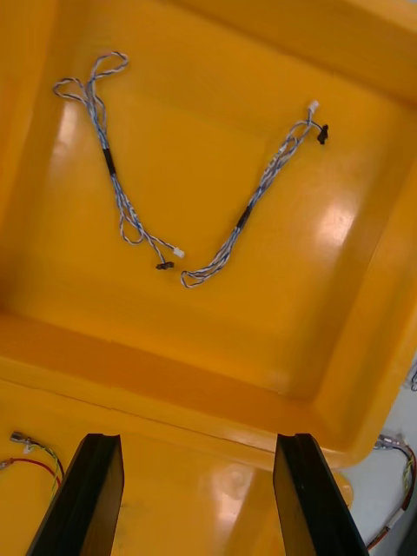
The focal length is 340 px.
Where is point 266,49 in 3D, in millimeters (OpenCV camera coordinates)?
(50, -176, 262)

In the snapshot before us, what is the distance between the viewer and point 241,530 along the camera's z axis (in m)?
0.333

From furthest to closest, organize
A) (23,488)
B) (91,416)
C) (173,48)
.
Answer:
(23,488) > (173,48) > (91,416)

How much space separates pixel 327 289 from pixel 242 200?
0.108 metres

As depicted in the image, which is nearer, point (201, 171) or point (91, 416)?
point (91, 416)

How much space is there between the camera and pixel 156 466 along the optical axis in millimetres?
313

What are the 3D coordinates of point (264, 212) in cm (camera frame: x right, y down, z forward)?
(5.2, -5.4, 28.3)

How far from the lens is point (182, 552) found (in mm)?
332

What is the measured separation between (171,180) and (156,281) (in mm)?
83

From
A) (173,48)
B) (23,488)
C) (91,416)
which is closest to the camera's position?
(91,416)

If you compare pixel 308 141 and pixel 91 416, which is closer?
pixel 91 416

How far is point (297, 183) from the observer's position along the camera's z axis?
0.281 metres

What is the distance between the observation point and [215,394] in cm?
27.0

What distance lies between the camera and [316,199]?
0.284 m

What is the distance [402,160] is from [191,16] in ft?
0.667

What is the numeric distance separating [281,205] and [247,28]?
0.441ft

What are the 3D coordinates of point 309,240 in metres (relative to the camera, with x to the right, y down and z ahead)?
(0.092, -0.032, 0.290)

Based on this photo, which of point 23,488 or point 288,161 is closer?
point 288,161

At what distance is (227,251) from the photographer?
0.281m

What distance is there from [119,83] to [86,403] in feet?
0.769

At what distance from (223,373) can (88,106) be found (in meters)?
0.243

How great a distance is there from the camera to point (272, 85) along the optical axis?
26.7cm

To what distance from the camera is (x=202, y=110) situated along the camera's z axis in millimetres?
266
